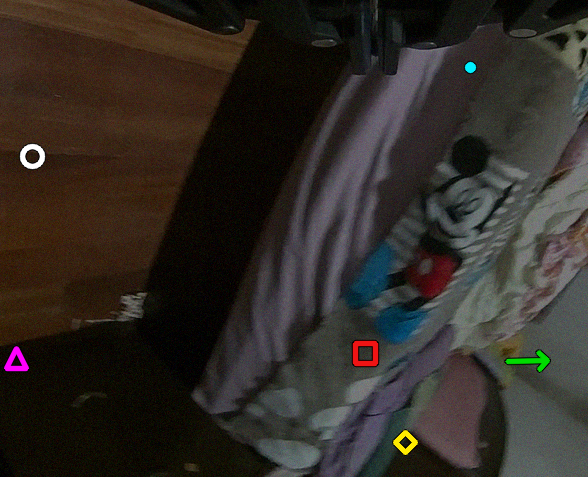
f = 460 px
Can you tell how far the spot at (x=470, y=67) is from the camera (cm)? 60.6 centimeters
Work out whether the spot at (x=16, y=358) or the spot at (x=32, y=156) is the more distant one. the spot at (x=16, y=358)
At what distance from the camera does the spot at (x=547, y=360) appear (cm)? 233.0 centimeters
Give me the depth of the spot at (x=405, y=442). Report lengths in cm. 132.4 centimeters
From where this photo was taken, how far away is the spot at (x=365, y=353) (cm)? 76.6 centimeters
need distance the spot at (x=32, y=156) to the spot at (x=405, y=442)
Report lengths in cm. 127.9 centimeters
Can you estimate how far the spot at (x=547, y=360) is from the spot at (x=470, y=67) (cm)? 233.0 centimeters
